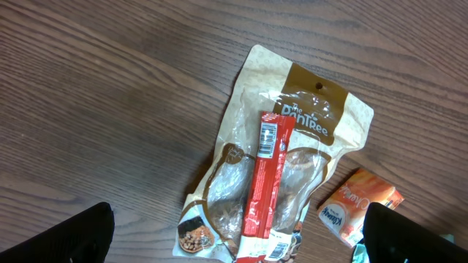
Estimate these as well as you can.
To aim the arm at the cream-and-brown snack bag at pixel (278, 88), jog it 4 cm to the right and 1 cm up.
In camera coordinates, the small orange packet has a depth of 25 cm.
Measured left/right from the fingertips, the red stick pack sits 4 cm to the right.
